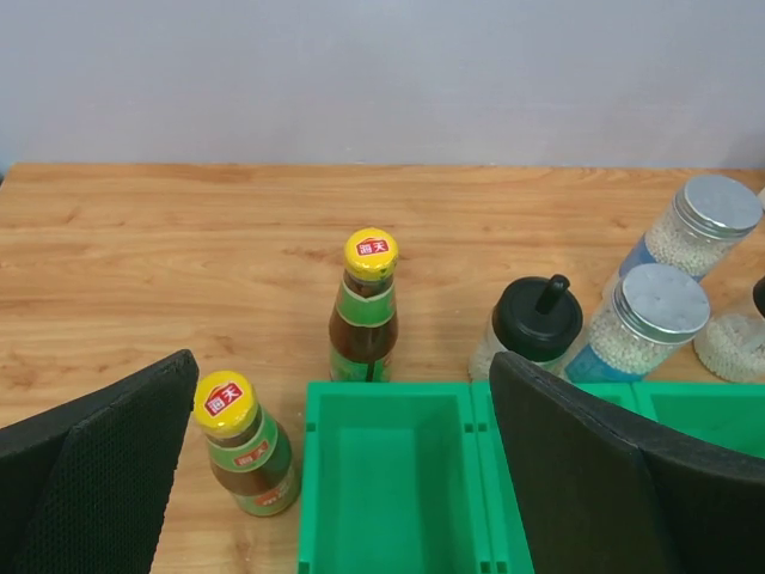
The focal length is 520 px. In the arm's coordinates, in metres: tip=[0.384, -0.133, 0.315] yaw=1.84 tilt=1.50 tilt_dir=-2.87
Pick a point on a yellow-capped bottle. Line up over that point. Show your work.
Yellow-capped bottle: at (365, 316)
Going straight down, the gripper lands at: (341, 547)
Error right in the image ≈ 0.012 m
Error up in the image ≈ 0.116 m
Image right, in the arm's axes = (cos(yaw), sin(yaw)) = (cos(1.84), sin(1.84)) = (-0.266, 0.964)
Image up, in the arm's axes = (-sin(yaw), cos(yaw)) = (-0.964, -0.266)
Move = error right × image right + error up × image up = 0.012 × (-0.266, 0.964) + 0.116 × (-0.964, -0.266) = (-0.115, -0.019) m
New position = tip + move = (0.384, -0.133) + (-0.115, -0.019) = (0.269, -0.152) m
Length of the move = √((-0.115)² + (-0.019)²) = 0.117 m
Lined up to begin with (within 0.02 m)? 0.117 ≥ 0.02, so no
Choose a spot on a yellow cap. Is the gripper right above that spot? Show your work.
Yellow cap: at (371, 248)
Going straight down, the gripper lands at: (341, 547)
Error right in the image ≈ 0.014 m
Error up in the image ≈ 0.131 m
Image right, in the arm's axes = (cos(yaw), sin(yaw)) = (cos(1.84), sin(1.84)) = (-0.266, 0.964)
Image up, in the arm's axes = (-sin(yaw), cos(yaw)) = (-0.964, -0.266)
Move = error right × image right + error up × image up = 0.014 × (-0.266, 0.964) + 0.131 × (-0.964, -0.266) = (-0.130, -0.021) m
New position = tip + move = (0.384, -0.133) + (-0.130, -0.021) = (0.254, -0.154) m
Length of the move = √((-0.130)² + (-0.021)²) = 0.132 m
Lined up (within 0.02 m)? 0.132 ≥ 0.02, so no
